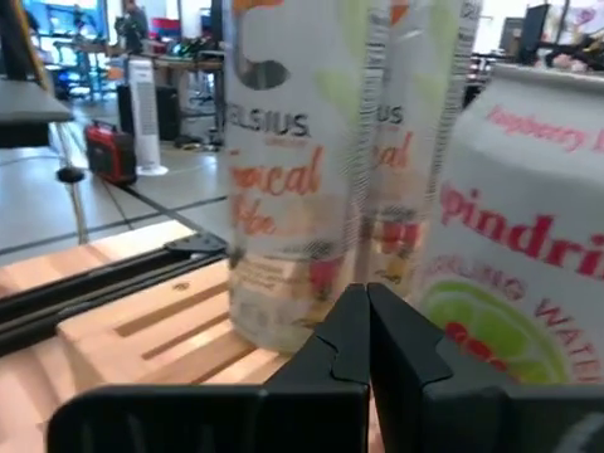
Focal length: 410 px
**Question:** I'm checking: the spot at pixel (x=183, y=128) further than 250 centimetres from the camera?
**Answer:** Yes

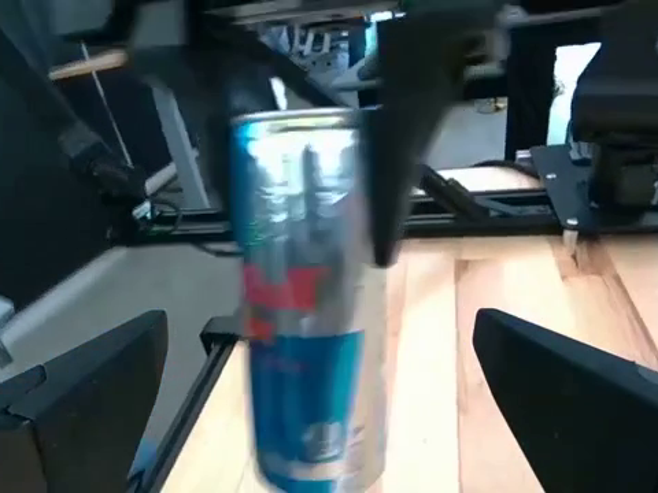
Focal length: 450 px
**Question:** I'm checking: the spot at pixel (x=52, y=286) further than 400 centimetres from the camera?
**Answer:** No

